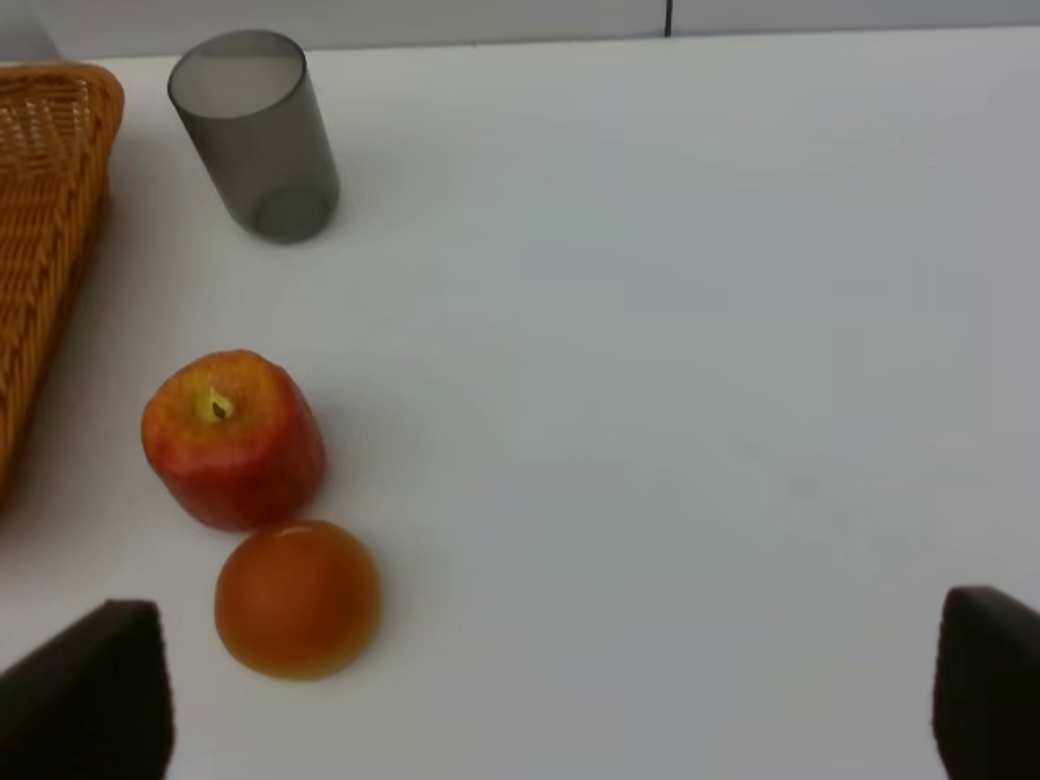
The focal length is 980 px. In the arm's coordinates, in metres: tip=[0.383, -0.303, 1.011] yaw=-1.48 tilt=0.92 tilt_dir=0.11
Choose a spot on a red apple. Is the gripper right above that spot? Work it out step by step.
Red apple: at (229, 429)
Spot straight below the gripper: below the image
Gap right in the image: about -0.129 m
Gap up in the image: about 0.157 m
Image right, in the arm's axes = (cos(yaw), sin(yaw)) = (cos(-1.48), sin(-1.48)) = (0.091, -0.996)
Image up, in the arm's axes = (-sin(yaw), cos(yaw)) = (0.996, 0.091)
Move = gap right * image right + gap up * image up = -0.129 * (0.091, -0.996) + 0.157 * (0.996, 0.091) = (0.145, 0.143) m
New position = tip + move = (0.383, -0.303) + (0.145, 0.143) = (0.528, -0.160) m
Length of the move = sqrt(0.145^2 + 0.143^2) = 0.204 m
Lined up (within 0.02 m)? 0.204 >= 0.02, so no
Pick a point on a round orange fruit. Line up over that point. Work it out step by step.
Round orange fruit: at (298, 589)
Spot straight below the gripper: below the image
Gap right in the image: about -0.098 m
Gap up in the image: about 0.093 m
Image right, in the arm's axes = (cos(yaw), sin(yaw)) = (cos(-1.48), sin(-1.48)) = (0.091, -0.996)
Image up, in the arm's axes = (-sin(yaw), cos(yaw)) = (0.996, 0.091)
Move = gap right * image right + gap up * image up = -0.098 * (0.091, -0.996) + 0.093 * (0.996, 0.091) = (0.084, 0.106) m
New position = tip + move = (0.383, -0.303) + (0.084, 0.106) = (0.467, -0.197) m
Length of the move = sqrt(0.084^2 + 0.106^2) = 0.135 m
Lined up before the move (within 0.02 m)? 0.135 >= 0.02, so no
